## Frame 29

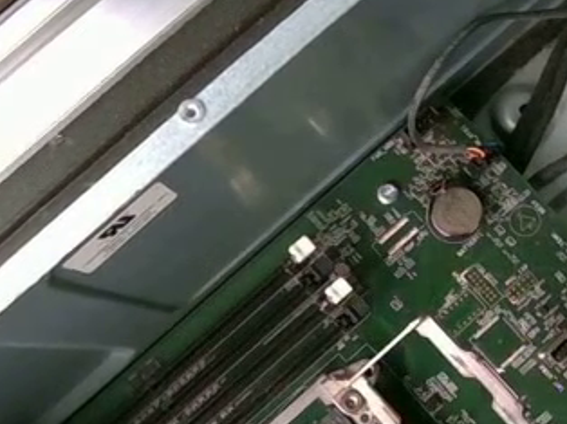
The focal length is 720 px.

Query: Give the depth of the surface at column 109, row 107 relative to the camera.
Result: 14.0 centimeters.
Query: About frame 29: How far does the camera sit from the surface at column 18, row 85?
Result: 32.6 centimeters.
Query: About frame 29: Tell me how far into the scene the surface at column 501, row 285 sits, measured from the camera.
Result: 27.0 centimeters.
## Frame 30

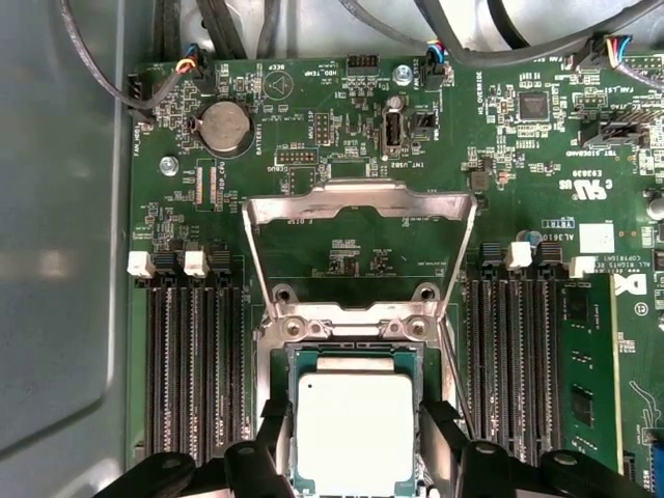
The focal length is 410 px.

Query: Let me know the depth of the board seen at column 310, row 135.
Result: 16.5 centimeters.
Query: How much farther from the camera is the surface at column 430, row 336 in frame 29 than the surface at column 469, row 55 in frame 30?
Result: 12.0 centimeters.
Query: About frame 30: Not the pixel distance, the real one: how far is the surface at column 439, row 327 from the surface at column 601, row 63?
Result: 11.9 centimeters.
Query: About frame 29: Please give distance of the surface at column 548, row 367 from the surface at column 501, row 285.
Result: 3.6 centimeters.
